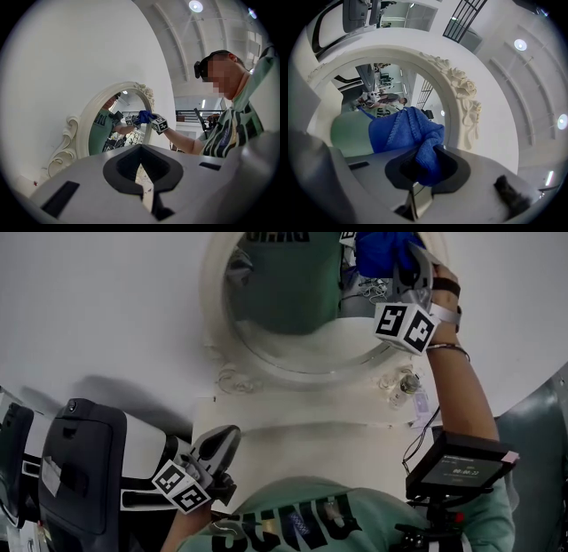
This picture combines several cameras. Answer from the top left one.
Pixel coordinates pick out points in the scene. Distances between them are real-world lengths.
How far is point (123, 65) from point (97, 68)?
193mm

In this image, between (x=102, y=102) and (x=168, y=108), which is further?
(x=168, y=108)

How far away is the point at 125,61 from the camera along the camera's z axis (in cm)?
39.6

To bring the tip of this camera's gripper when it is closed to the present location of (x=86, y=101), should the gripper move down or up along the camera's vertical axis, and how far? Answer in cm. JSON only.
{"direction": "up", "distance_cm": 10.0}

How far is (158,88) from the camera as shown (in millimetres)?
821

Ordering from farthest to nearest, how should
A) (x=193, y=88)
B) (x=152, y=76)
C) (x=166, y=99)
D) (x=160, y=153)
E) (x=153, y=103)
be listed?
(x=193, y=88) > (x=166, y=99) > (x=152, y=76) > (x=153, y=103) > (x=160, y=153)

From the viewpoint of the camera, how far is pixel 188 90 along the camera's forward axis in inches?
190.85

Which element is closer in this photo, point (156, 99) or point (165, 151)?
point (165, 151)

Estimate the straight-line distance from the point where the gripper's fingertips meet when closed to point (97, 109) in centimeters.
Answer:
23.7

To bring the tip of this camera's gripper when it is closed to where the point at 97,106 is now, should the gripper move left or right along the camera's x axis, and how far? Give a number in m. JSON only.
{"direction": "left", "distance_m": 0.184}

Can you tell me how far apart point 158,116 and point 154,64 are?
0.73 meters

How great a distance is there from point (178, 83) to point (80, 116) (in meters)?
6.93

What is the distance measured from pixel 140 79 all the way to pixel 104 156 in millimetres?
565

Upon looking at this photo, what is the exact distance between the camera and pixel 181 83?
17.113ft

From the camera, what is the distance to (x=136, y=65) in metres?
0.48

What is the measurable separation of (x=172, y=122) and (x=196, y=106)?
215.53 inches

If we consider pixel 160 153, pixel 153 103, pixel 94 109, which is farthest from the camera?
pixel 153 103

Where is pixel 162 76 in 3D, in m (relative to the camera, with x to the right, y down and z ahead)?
(0.358, -0.586, 0.974)

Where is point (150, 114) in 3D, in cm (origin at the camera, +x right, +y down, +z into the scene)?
(8.6, 1.9, 53.5)

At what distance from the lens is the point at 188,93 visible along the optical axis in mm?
4840

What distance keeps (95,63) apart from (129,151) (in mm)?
404

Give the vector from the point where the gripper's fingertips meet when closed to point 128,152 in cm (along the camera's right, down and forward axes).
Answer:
(-2.3, 0.1, -3.0)

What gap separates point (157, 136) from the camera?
699 mm

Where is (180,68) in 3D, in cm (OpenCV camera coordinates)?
(312.2, -342.6, 415.7)

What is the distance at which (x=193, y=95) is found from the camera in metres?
4.64

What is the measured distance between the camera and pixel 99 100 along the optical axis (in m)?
0.25
